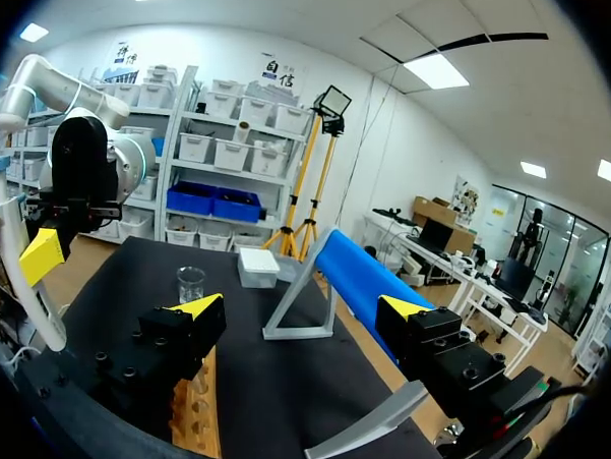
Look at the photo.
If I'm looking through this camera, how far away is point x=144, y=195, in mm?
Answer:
1560mm.
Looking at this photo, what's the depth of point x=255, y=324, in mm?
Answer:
453mm.
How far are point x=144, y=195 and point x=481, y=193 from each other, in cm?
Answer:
614.3cm.
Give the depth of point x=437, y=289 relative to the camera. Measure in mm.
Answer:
2731mm.
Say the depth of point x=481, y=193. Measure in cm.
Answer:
380.2cm.
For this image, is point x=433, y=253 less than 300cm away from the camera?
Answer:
Yes.
